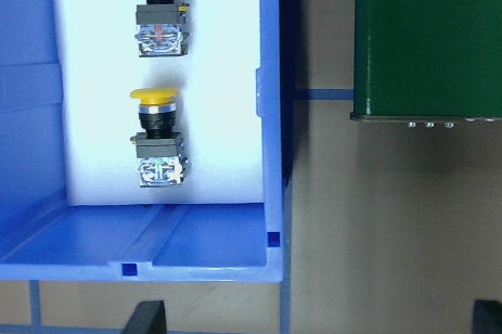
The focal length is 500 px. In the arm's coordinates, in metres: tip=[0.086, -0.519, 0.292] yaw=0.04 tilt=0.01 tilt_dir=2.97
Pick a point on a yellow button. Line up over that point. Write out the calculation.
Yellow button: at (150, 95)
Spot straight below the gripper: (304, 157)
Error right in the image ≈ -0.118 m
Error up in the image ≈ 0.061 m
Image right, in the arm's axes = (cos(yaw), sin(yaw)) = (cos(0.04), sin(0.04)) = (0.999, 0.040)
Image up, in the arm's axes = (-sin(yaw), cos(yaw)) = (-0.040, 0.999)
Move = error right × image right + error up × image up = -0.118 × (0.999, 0.040) + 0.061 × (-0.040, 0.999) = (-0.120, 0.056) m
Target = tip + move = (0.086, -0.519) + (-0.120, 0.056) = (-0.034, -0.463) m
Distance to move = √((-0.120)² + 0.056²) = 0.132 m
Lined up before moving (within 0.02 m)? 0.132 ≥ 0.02, so no
